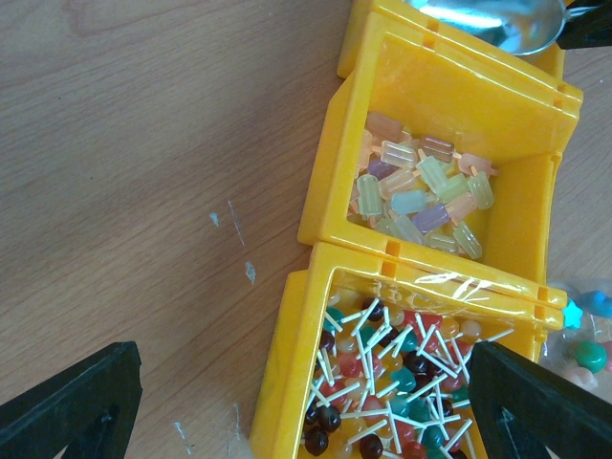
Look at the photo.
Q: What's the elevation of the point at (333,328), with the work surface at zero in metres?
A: about 0.016 m
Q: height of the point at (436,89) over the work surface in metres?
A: about 0.052 m
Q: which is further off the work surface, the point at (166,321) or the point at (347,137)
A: the point at (347,137)
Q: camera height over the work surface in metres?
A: about 0.227 m
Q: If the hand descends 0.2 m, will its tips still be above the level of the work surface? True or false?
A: false
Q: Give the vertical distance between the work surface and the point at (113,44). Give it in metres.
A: about 0.000 m
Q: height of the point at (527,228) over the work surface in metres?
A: about 0.034 m
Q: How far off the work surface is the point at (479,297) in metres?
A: about 0.077 m
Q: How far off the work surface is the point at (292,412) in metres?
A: about 0.078 m
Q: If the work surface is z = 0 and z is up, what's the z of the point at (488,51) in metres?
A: about 0.079 m
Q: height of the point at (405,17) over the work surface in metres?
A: about 0.078 m
